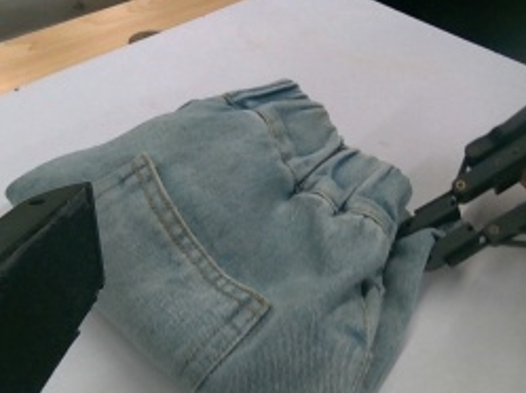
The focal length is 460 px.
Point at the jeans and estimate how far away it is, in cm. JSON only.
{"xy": [258, 292], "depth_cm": 19.8}
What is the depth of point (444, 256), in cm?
25.3
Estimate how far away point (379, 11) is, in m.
0.53
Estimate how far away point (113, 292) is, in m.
0.19
